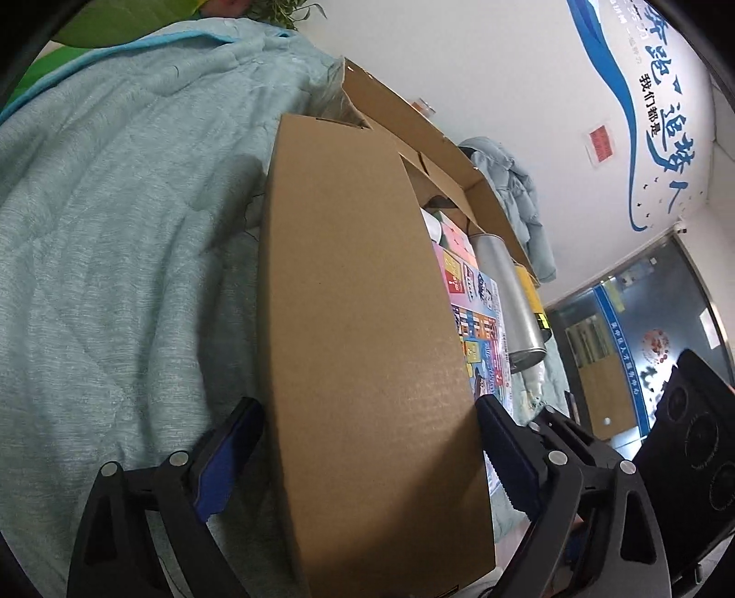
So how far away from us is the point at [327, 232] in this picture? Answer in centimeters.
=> approx. 11.3cm
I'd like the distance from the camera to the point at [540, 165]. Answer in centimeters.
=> approx. 120.8cm
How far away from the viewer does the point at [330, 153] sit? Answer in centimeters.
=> approx. 13.8cm
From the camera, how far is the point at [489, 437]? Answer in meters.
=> approx. 0.093m
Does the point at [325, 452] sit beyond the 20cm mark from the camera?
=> no
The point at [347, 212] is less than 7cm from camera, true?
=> no
